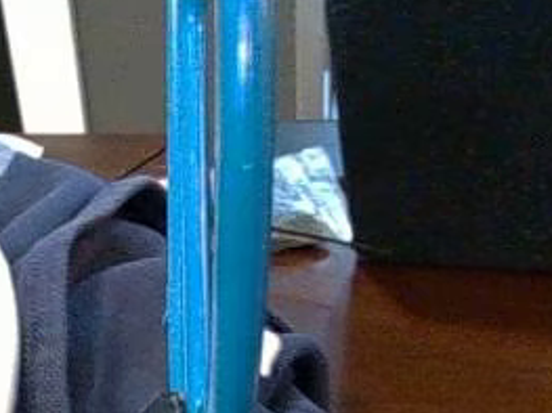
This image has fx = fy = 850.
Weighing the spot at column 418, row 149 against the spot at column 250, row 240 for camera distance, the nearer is the spot at column 250, row 240.
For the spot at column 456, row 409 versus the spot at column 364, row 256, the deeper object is the spot at column 364, row 256.
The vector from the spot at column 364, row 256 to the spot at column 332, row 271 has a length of 20 millimeters.
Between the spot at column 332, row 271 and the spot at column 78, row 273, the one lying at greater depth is the spot at column 332, row 271.
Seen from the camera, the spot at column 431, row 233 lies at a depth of 444 millimeters.
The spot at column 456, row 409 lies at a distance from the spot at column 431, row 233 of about 105 millimeters.
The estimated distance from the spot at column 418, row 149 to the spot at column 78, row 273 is 214 millimeters.
